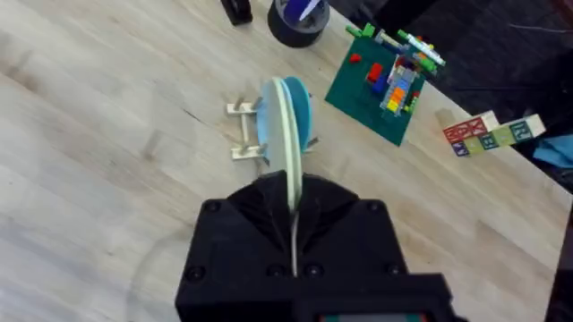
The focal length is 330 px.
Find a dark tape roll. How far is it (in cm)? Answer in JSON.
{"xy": [297, 36], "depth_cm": 51.8}
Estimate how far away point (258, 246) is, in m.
0.132
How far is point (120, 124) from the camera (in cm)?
44.5
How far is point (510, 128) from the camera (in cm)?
51.0
